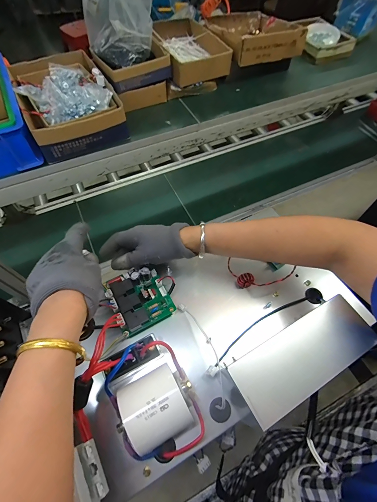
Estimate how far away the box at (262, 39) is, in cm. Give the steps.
Edges: (222, 41), (306, 26)
Physical size ≈ 21.1 cm
Size in pixels = √((306 - 222)² + (41 - 26)²) = 85 px
Focal length ≈ 250 px
Distance = focal length × physical size / size in pixels = 250 × 21.1 / 85 = 62.1 cm
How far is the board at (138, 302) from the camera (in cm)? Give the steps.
Edges: (113, 312), (173, 280)
Physical size ≈ 10.9 cm
Size in pixels = √((173 - 113)² + (312 - 280)²) = 68 px
Distance = focal length × physical size / size in pixels = 250 × 10.9 / 68 = 40.1 cm
